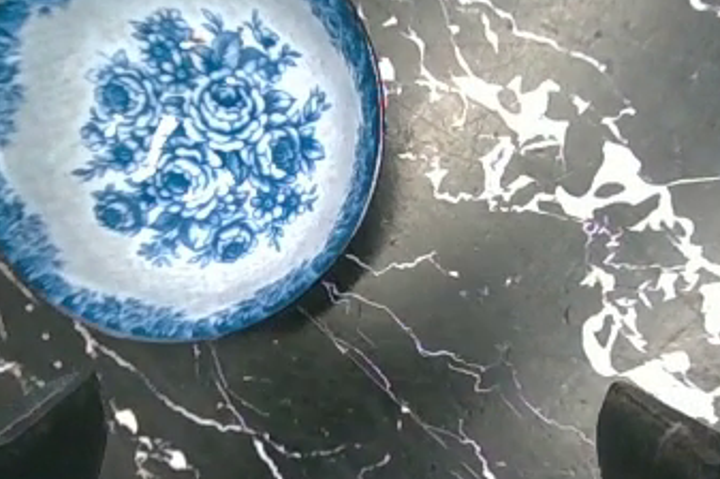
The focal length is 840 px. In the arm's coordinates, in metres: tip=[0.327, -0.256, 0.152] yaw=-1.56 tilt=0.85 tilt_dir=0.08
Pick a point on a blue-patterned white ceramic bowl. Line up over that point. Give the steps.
Blue-patterned white ceramic bowl: at (174, 90)
Going straight down, the gripper lands at: (381, 342)
Error right in the picture ≈ -0.066 m
Error up in the picture ≈ 0.080 m
Picture right, in the arm's axes = (cos(yaw), sin(yaw)) = (cos(-1.56), sin(-1.56)) = (0.011, -1.000)
Picture up, in the arm's axes = (-sin(yaw), cos(yaw)) = (1.000, 0.011)
Move = error right × picture right + error up × picture up = -0.066 × (0.011, -1.000) + 0.080 × (1.000, 0.011) = (0.079, 0.067) m
Goal = tip + move = (0.327, -0.256) + (0.079, 0.067) = (0.406, -0.189) m
Length of the move = √(0.079² + 0.067²) = 0.104 m
Lined up already (within 0.02 m)? 0.104 ≥ 0.02, so no
